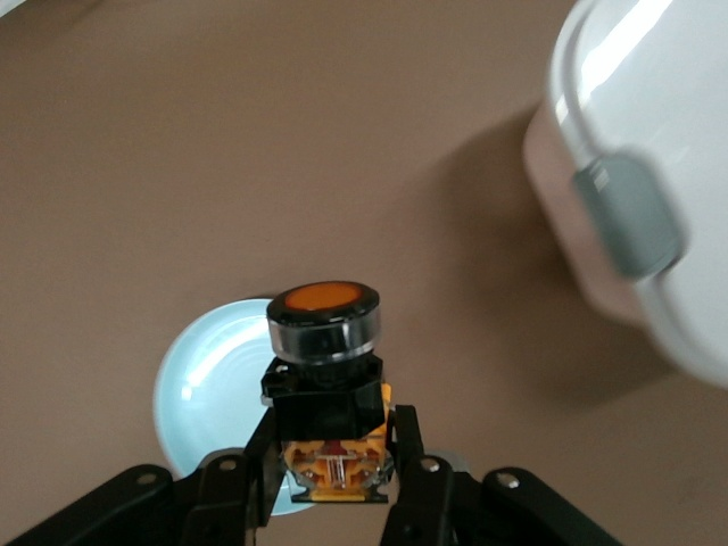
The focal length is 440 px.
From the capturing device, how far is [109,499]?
100mm

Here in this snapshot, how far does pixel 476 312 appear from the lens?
0.383m

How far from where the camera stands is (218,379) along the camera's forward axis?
387 mm

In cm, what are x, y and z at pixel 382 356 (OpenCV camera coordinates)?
(1.3, 6.9, 38.8)

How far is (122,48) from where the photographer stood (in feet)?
1.290

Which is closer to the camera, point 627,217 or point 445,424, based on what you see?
point 627,217

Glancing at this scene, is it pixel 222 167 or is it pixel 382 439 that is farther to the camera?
pixel 222 167

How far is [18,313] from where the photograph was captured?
402 millimetres

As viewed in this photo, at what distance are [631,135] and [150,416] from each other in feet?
1.394

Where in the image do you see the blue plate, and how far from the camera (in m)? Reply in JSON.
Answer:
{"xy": [205, 375], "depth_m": 0.388}

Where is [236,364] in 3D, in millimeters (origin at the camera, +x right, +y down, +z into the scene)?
(-115, 76, 386)

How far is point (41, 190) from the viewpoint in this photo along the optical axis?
0.399 m

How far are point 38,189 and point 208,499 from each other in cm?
42.2

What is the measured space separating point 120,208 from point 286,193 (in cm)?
15.3

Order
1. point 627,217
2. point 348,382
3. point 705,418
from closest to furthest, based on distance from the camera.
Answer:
point 348,382 → point 627,217 → point 705,418

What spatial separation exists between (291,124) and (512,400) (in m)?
0.310

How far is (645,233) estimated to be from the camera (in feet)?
0.727

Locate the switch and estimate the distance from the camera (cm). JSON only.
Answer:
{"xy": [325, 330], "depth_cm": 13.0}

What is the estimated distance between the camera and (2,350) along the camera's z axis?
0.404m
